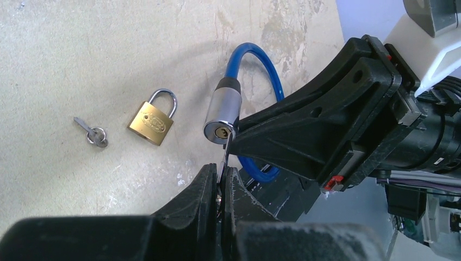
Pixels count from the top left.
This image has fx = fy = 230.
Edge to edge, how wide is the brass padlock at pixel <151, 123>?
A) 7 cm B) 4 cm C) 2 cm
B)

